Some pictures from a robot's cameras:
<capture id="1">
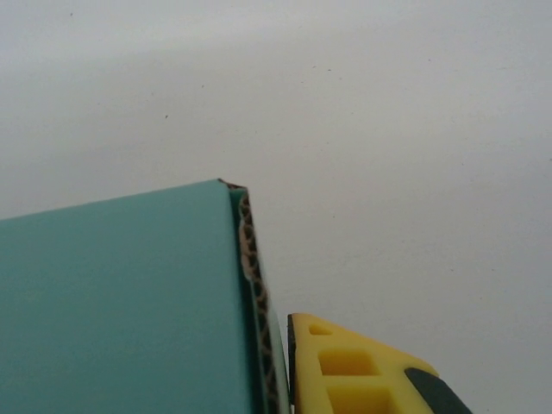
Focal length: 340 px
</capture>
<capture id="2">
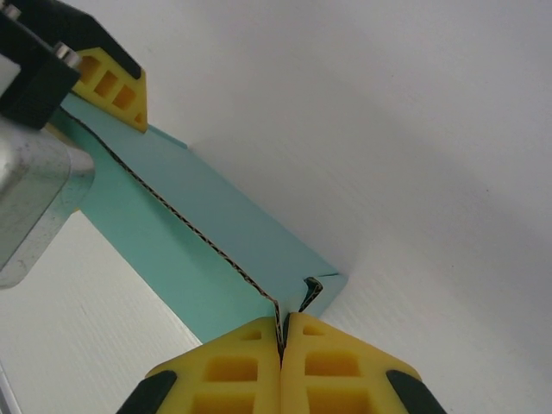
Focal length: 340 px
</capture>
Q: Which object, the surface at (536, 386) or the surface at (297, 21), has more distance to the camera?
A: The surface at (297, 21).
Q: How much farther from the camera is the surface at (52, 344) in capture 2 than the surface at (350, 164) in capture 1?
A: 8.5 centimeters.
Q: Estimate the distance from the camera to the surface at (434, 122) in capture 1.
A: Approximately 18.0 centimeters.
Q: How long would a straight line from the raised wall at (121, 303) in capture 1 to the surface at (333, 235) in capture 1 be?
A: Approximately 10.1 centimeters.
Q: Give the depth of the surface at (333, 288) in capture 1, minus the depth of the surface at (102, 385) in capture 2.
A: -8.8 centimeters.
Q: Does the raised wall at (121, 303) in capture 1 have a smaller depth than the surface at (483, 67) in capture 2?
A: Yes.
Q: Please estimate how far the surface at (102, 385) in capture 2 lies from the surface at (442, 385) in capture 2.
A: Approximately 22.6 centimeters.
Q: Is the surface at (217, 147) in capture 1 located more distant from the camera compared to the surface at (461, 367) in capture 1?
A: Yes.
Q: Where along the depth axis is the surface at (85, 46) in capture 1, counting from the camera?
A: Approximately 21.2 centimeters.
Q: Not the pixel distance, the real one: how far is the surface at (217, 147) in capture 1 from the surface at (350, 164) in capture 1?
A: Approximately 7.1 centimeters.
